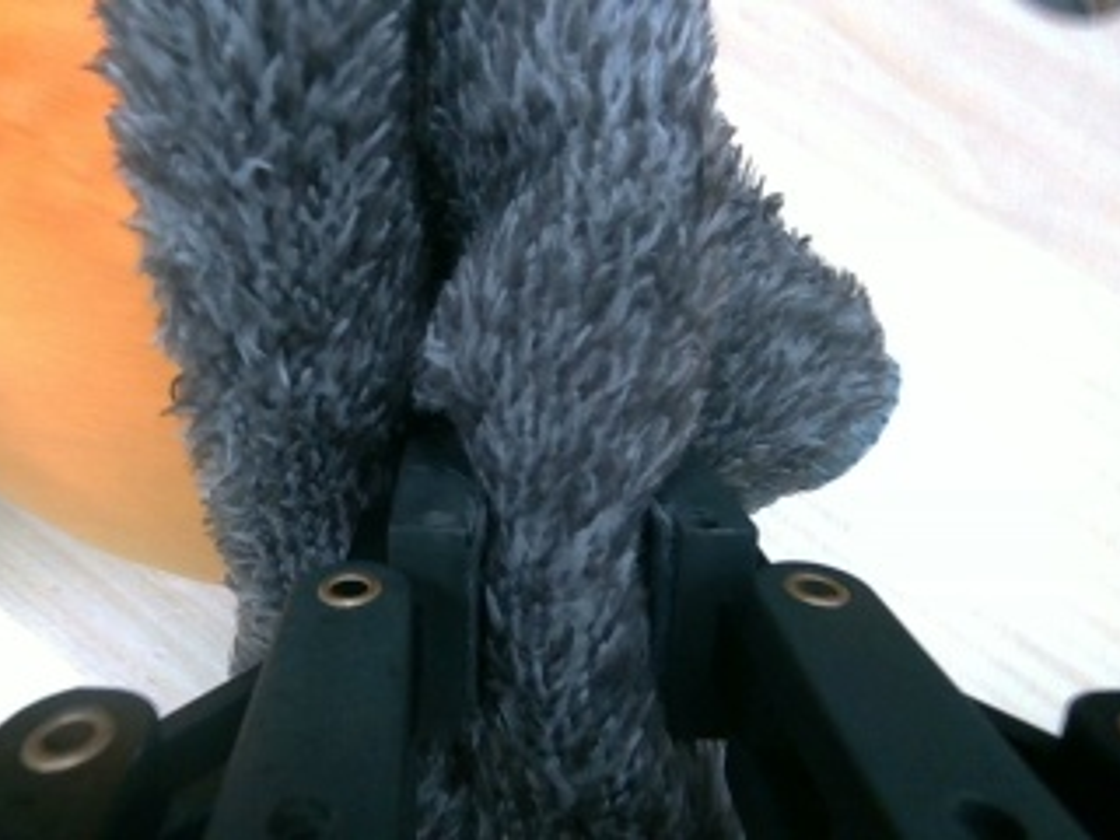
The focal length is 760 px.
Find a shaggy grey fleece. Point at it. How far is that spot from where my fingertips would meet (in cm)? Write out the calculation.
Where the fingertips would meet: at (535, 464), depth ≈ 11.2 cm
Shaggy grey fleece: at (467, 236), depth ≈ 8.0 cm
Forward = object depth − fingertip depth = 8.0 − 11.2 = -3.2 cm
Right of the fingertips ≈ -1.0 cm
Down from the fingertips ≈ -2.6 cm
Distance = √(forward² + right² + down²) = √((-3.2)² + (-1.0)² + (-2.6)²) = 4.2 cm
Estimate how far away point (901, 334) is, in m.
0.198
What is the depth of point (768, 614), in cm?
6.6
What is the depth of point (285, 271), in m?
0.074
